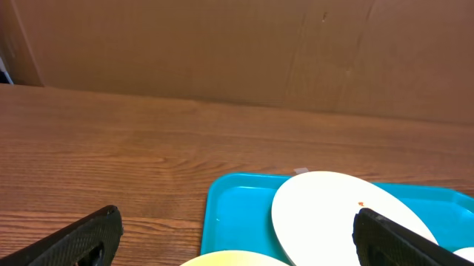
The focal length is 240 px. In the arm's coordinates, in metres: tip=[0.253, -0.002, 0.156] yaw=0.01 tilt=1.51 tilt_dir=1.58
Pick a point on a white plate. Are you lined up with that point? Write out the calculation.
White plate: pixel (320, 199)
Spot straight below the gripper: below the picture
Gap right in the picture ~ 0.134 m
Gap up in the picture ~ 0.179 m
Picture right, in the arm's axes = (cos(yaw), sin(yaw)) = (cos(0.01), sin(0.01)) = (1.000, 0.010)
Picture up, in the arm's axes = (-sin(yaw), cos(yaw)) = (-0.010, 1.000)
Move = gap right * picture right + gap up * picture up = 0.134 * (1.000, 0.010) + 0.179 * (-0.010, 1.000) = (0.132, 0.180) m
Target = tip + move = (0.253, -0.002) + (0.132, 0.180) = (0.385, 0.178) m
Distance to move = sqrt(0.132**2 + 0.180**2) = 0.223 m
Lined up (within 0.02 m)? 0.223 >= 0.02, so no
